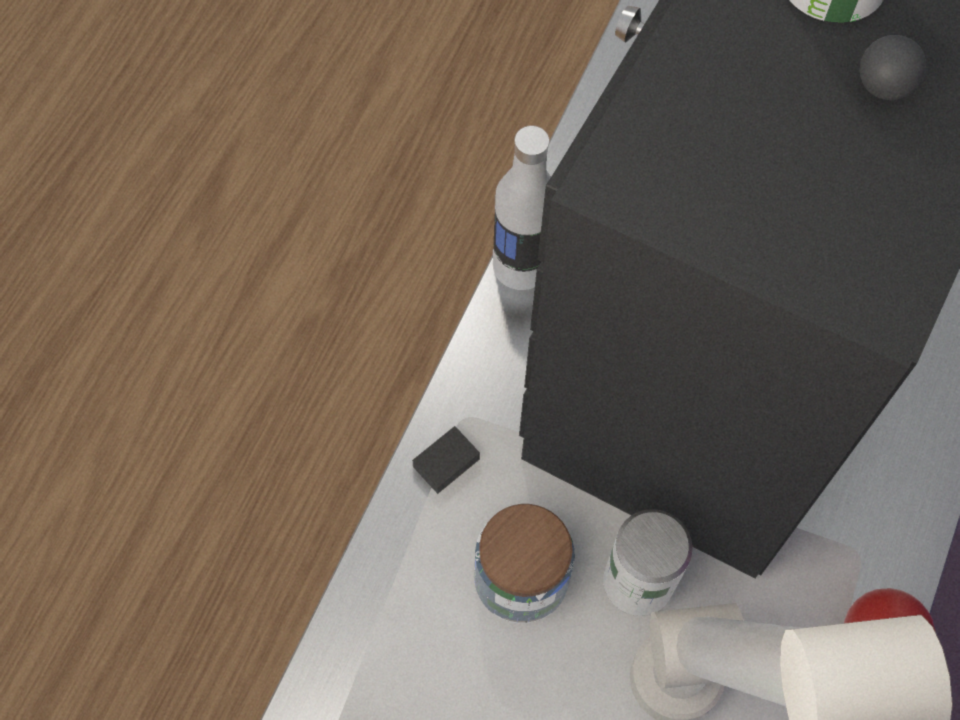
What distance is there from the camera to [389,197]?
2.388m

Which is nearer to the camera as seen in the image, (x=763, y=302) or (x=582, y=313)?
(x=763, y=302)

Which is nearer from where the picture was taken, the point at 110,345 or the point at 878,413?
the point at 878,413

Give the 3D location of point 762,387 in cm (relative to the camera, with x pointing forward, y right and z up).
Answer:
(96.8, 19.9, -1.9)

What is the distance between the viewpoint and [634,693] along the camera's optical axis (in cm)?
123.8

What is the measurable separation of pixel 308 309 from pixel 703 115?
4.721 feet

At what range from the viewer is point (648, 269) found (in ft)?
2.986

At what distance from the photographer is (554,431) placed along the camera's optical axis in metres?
1.236

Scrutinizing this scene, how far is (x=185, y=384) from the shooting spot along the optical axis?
2.237 metres

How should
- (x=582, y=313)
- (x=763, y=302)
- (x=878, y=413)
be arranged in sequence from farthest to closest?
(x=582, y=313)
(x=878, y=413)
(x=763, y=302)

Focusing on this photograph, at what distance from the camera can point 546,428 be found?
1239 millimetres

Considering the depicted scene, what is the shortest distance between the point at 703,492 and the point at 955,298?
42.2cm

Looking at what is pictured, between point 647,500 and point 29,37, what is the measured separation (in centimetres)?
174.6

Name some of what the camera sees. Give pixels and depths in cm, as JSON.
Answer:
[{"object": "jar", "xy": [523, 563], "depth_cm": 119.3}, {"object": "can", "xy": [647, 562], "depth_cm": 117.4}]

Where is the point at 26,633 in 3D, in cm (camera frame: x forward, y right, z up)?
(206.5, -68.1, -41.1)

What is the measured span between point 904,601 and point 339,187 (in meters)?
1.426

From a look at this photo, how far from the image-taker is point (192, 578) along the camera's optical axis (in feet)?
6.902

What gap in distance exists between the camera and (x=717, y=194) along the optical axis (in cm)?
90.2
